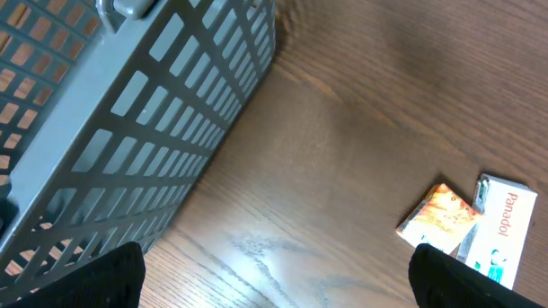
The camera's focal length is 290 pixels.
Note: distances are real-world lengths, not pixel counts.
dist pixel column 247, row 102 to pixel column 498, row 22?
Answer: ~13.1in
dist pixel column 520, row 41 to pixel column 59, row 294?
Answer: ~19.2in
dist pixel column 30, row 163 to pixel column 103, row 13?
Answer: ~2.7in
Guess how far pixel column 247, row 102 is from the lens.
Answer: ~15.6in
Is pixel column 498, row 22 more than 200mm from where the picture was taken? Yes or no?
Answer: Yes
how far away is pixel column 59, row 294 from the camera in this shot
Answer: ~2.5in
